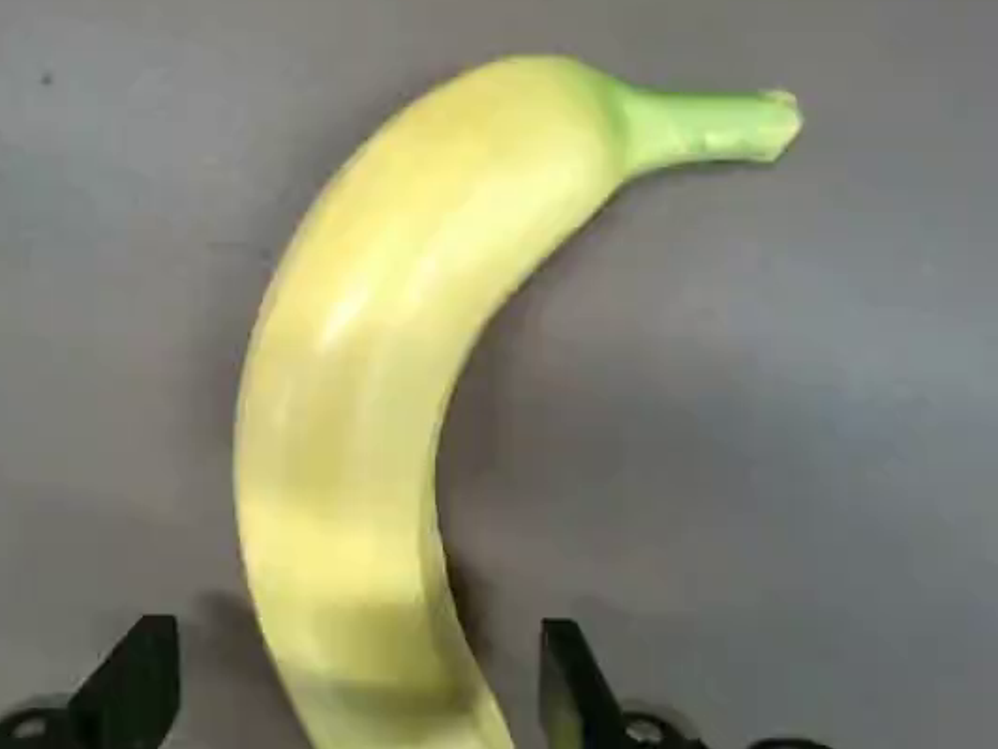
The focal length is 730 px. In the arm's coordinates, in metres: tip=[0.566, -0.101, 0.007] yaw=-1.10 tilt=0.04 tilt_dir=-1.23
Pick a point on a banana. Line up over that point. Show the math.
Banana: pixel (466, 190)
Where the gripper would land: (362, 638)
Offset right in the picture ≈ 0.020 m
Offset up in the picture ≈ 0.090 m
Picture right, in the arm's axes = (cos(yaw), sin(yaw)) = (cos(-1.10), sin(-1.10)) = (0.454, -0.891)
Picture up, in the arm's axes = (-sin(yaw), cos(yaw)) = (0.891, 0.454)
Move = offset right × picture right + offset up × picture up = 0.020 × (0.454, -0.891) + 0.090 × (0.891, 0.454) = (0.089, 0.023) m
Target = tip + move = (0.566, -0.101) + (0.089, 0.023) = (0.655, -0.078) m
Length of the move = √(0.089² + 0.023²) = 0.092 m
Lined up before moving (within 0.02 m)? 0.092 ≥ 0.02, so no
